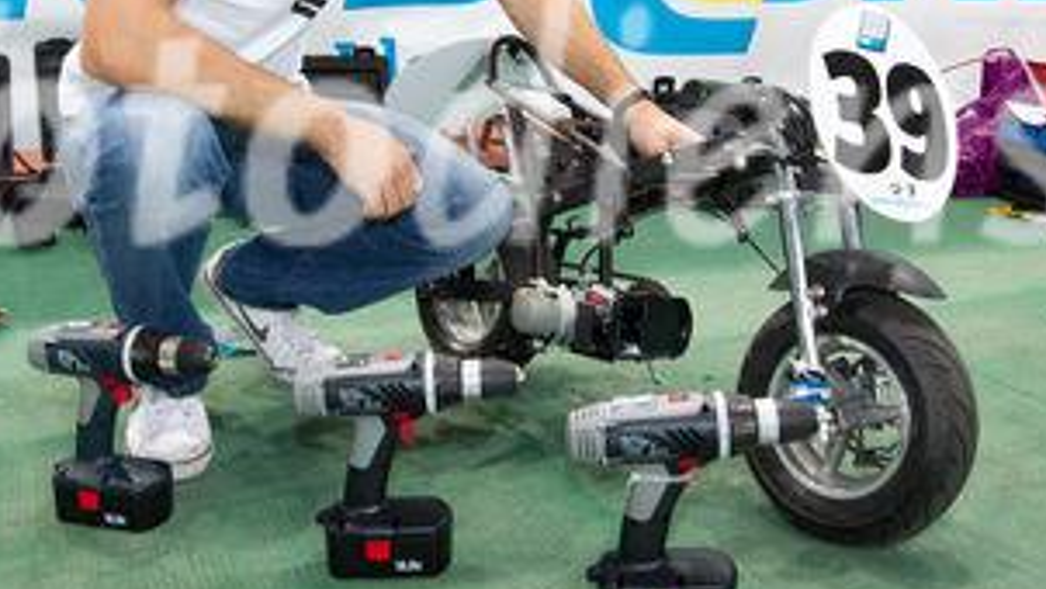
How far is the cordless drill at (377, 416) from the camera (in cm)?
158.0
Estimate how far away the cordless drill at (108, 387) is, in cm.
171.3
